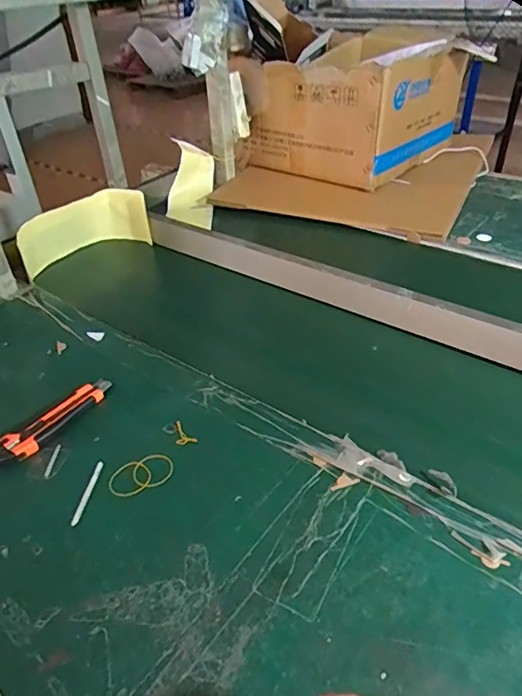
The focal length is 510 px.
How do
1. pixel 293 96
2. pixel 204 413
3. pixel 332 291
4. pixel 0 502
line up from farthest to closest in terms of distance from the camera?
pixel 293 96 → pixel 332 291 → pixel 204 413 → pixel 0 502

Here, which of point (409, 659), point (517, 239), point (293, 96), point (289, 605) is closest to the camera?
point (409, 659)

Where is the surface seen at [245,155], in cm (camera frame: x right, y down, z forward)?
(-3.8, -48.0, 127.4)

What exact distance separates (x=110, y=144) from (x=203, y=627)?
0.871 meters

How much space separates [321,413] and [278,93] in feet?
2.541

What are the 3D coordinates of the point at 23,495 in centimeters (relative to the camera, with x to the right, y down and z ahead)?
(-25.1, 15.6, 53.9)

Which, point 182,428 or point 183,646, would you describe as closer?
point 183,646

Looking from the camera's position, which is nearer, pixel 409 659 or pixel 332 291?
pixel 409 659

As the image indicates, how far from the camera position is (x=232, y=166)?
125.8 cm

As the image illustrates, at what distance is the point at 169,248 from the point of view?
40.47 inches

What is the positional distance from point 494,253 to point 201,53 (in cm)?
73.8

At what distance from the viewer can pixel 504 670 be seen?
38.8 cm

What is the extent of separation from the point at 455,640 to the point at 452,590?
0.043 meters

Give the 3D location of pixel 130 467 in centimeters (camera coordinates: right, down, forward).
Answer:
(-14.3, 13.1, 56.2)

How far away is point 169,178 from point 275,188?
26.2 cm

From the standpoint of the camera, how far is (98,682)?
39.7cm

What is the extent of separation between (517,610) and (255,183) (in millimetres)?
1070

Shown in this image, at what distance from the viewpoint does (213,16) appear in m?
1.070

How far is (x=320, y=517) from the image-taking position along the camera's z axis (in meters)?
0.501

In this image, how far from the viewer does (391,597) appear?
1.428 ft

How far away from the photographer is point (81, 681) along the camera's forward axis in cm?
39.8

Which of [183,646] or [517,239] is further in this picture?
[517,239]

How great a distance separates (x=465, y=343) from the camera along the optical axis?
25.58 inches
